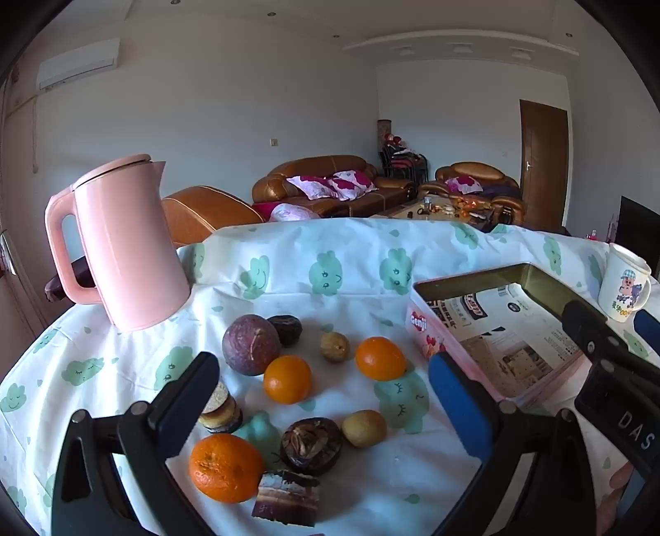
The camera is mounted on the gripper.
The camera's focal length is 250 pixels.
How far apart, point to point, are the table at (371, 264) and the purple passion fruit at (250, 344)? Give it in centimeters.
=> My estimate is 20.1 cm.
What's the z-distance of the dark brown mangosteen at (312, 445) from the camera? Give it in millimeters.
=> I'd say 127 mm.
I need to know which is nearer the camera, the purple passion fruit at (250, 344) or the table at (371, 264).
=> The nearer one is the purple passion fruit.
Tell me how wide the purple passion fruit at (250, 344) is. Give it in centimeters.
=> Around 4.3 cm, I'd say.
